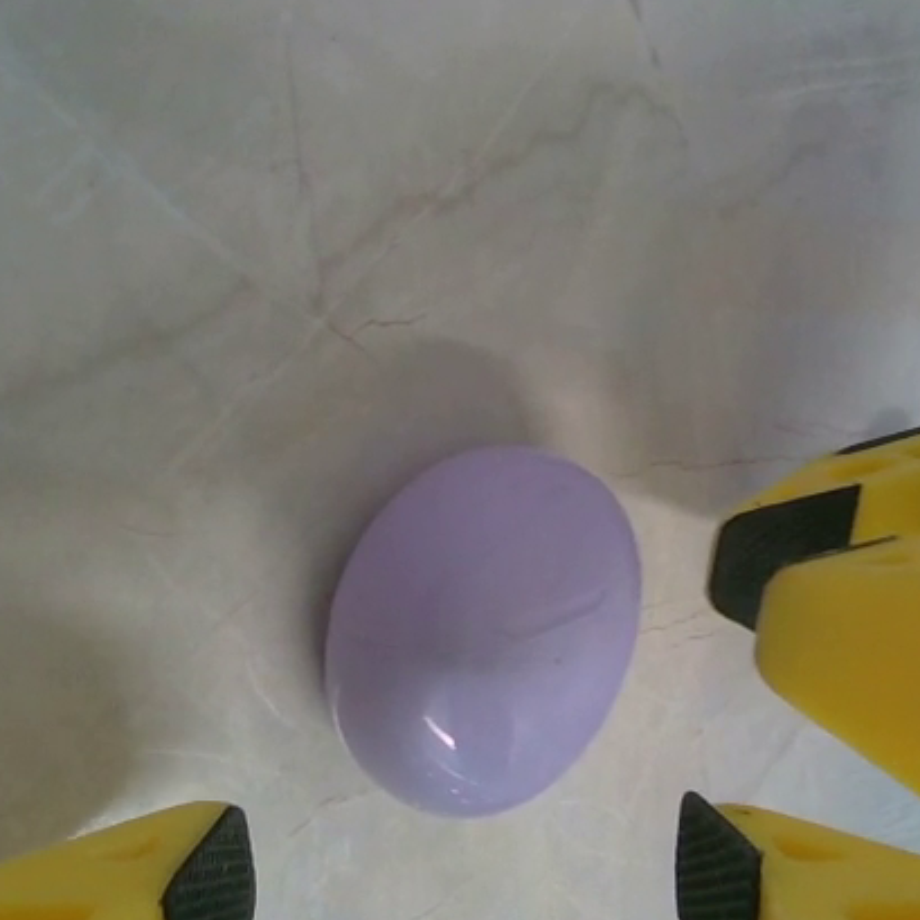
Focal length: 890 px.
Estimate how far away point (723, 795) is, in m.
0.211
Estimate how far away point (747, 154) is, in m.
0.155
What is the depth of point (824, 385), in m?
0.197
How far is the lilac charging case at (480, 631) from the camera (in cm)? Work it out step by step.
True span ≈ 4.7 cm
Edges: (407, 803), (557, 454)
Span in the image = √((557 - 407)² + (803 - 454)²) = 380 px
Depth = focal length × true span / span in the image = 890 × 4.7 / 380 = 11.0 cm
